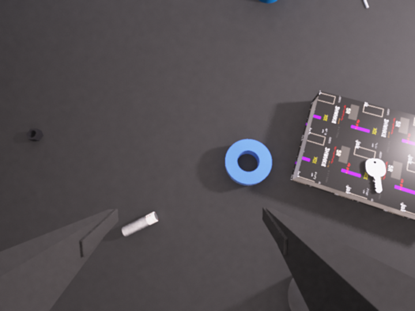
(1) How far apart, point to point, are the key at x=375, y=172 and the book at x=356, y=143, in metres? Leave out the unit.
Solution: 0.043
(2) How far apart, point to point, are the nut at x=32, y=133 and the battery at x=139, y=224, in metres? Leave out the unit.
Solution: 0.252
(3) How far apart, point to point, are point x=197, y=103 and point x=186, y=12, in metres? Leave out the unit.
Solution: 0.195
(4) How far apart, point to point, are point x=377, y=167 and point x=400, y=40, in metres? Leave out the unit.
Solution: 0.248
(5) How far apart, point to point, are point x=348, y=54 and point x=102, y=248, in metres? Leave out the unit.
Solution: 0.500
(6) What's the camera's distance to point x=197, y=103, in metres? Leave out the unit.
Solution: 0.353
